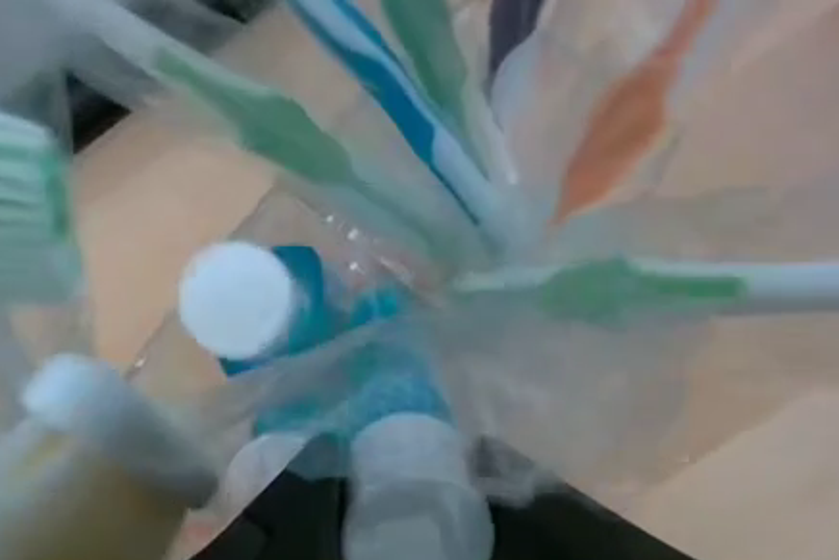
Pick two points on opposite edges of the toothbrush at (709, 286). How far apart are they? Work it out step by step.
Actual size ≈ 1.6 cm
Opposite edges: (709, 262), (710, 312)
Size in pixels = √((710 − 709)² + (312 − 262)²) = 50 px
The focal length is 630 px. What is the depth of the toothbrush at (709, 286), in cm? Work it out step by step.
Depth = focal length × actual size ÷ size in pixels = 630 × 1.6 ÷ 50 = 20.2 cm
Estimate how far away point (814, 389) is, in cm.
19.0
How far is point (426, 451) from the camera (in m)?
0.090
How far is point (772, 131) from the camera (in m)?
0.193
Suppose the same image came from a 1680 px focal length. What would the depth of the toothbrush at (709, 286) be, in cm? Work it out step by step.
Depth = focal length × actual size ÷ size in pixels = 1680 × 1.6 ÷ 50 = 53.8 cm
